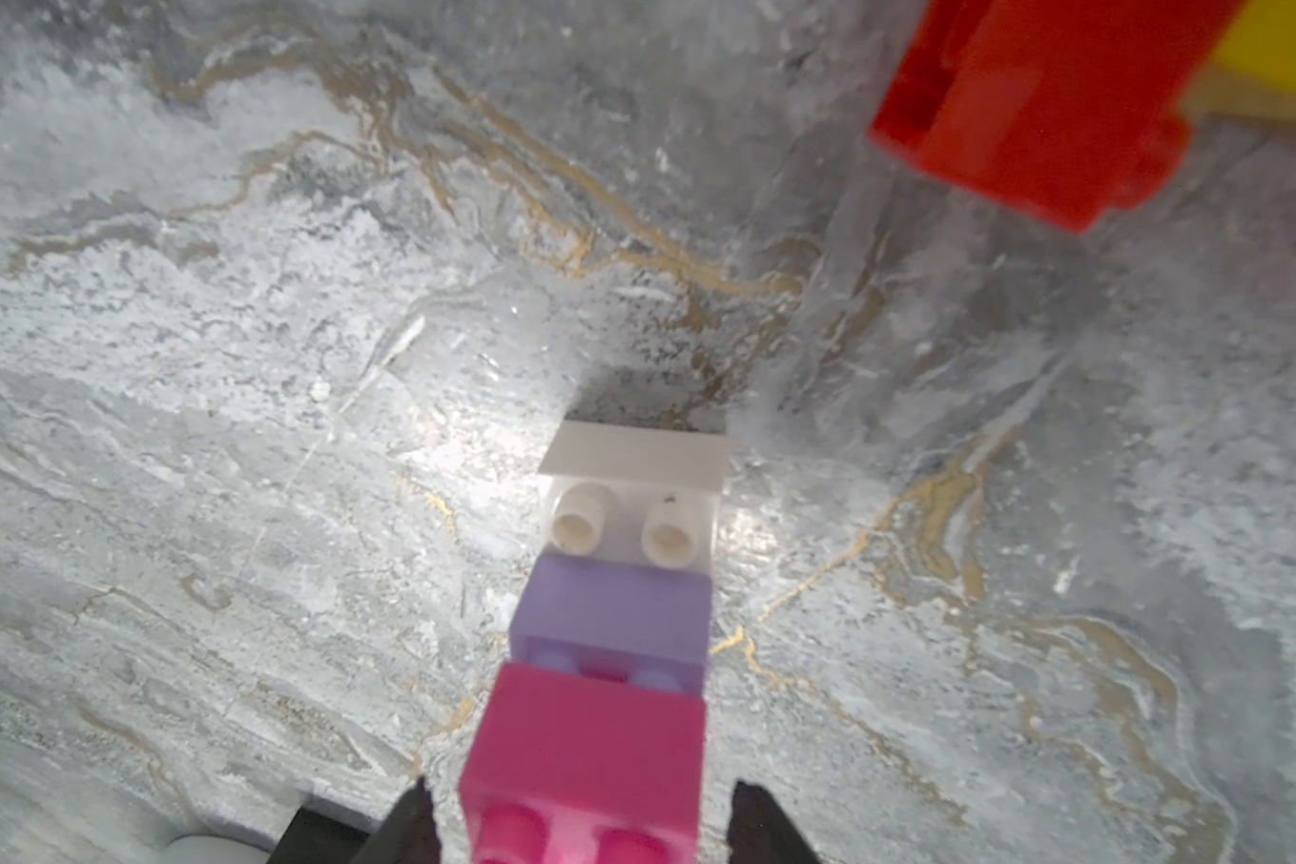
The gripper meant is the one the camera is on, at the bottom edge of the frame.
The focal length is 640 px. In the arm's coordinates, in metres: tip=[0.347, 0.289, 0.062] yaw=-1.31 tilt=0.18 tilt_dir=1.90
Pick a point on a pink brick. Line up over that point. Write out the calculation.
Pink brick: pixel (592, 772)
Spot straight below the gripper: (594, 826)
Gap right in the image ≈ 0.001 m
Gap up in the image ≈ 0.018 m
Image right, in the arm's axes = (cos(yaw), sin(yaw)) = (cos(-1.31), sin(-1.31)) = (0.258, -0.966)
Image up, in the arm's axes = (-sin(yaw), cos(yaw)) = (0.966, 0.258)
Move = gap right × image right + gap up × image up = 0.001 × (0.258, -0.966) + 0.018 × (0.966, 0.258) = (0.018, 0.004) m
New position = tip + move = (0.347, 0.289) + (0.018, 0.004) = (0.365, 0.293) m
Distance to move = √(0.018² + 0.004²) = 0.018 m
Already lined up (within 0.02 m)? 0.018 < 0.02, so yes
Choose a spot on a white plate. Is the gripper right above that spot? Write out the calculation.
White plate: pixel (633, 497)
Spot straight below the gripper: (594, 826)
Gap right in the image ≈ 0.000 m
Gap up in the image ≈ 0.035 m
Image right, in the arm's axes = (cos(yaw), sin(yaw)) = (cos(-1.31), sin(-1.31)) = (0.258, -0.966)
Image up, in the arm's axes = (-sin(yaw), cos(yaw)) = (0.966, 0.258)
Move = gap right × image right + gap up × image up = 0.000 × (0.258, -0.966) + 0.035 × (0.966, 0.258) = (0.034, 0.009) m
New position = tip + move = (0.347, 0.289) + (0.034, 0.009) = (0.381, 0.298) m
Distance to move = √(0.034² + 0.009²) = 0.035 m
Lined up (within 0.02 m)? 0.035 ≥ 0.02, so no
